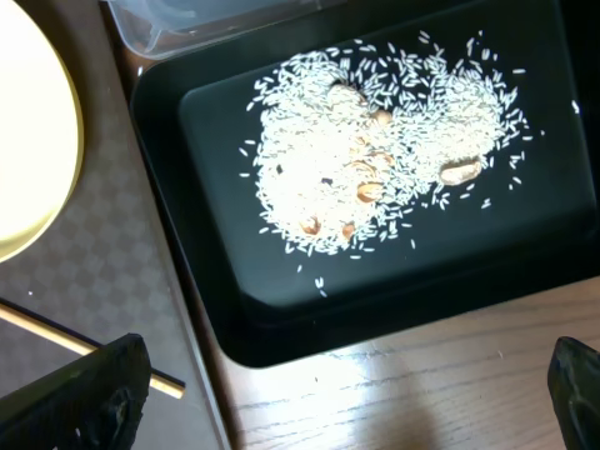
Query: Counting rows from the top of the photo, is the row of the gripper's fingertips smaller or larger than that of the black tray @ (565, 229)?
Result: larger
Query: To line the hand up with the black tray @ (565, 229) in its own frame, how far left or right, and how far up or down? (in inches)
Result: right 5.9 and down 1.8
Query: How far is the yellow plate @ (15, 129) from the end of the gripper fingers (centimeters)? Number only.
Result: 28.4
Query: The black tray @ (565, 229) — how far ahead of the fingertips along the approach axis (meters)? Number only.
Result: 0.176
